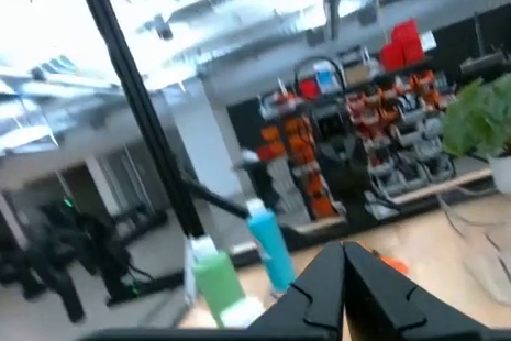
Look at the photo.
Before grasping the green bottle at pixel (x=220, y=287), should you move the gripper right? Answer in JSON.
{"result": false}
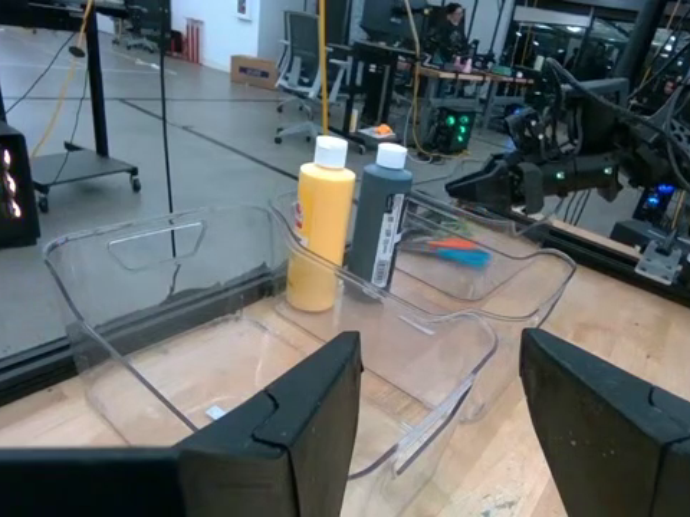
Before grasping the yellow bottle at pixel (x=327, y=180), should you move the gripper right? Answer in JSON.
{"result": false}
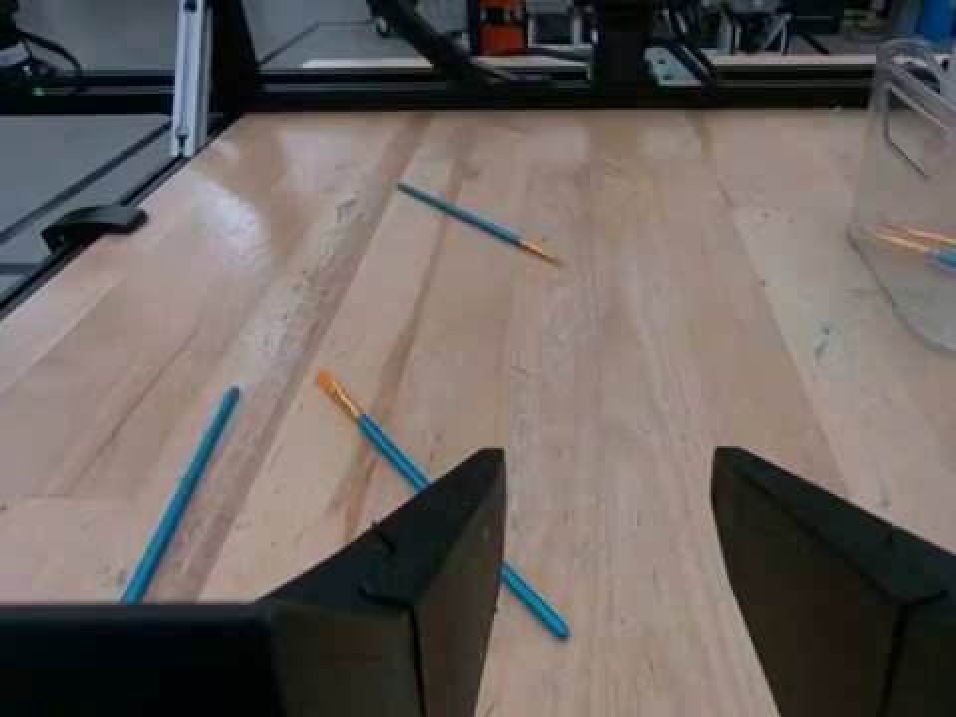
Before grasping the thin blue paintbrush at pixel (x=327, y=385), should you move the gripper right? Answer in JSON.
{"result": false}
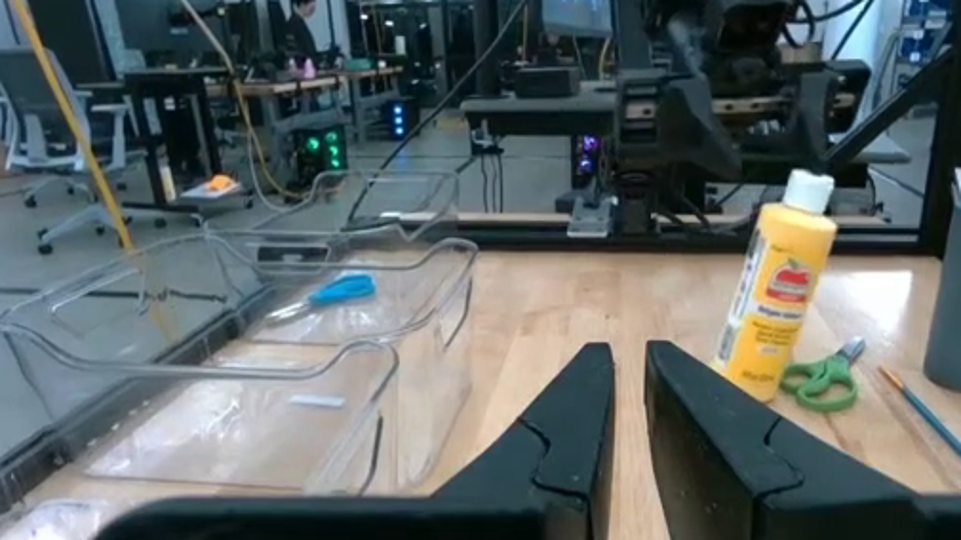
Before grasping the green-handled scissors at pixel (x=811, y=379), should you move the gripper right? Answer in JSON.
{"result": true}
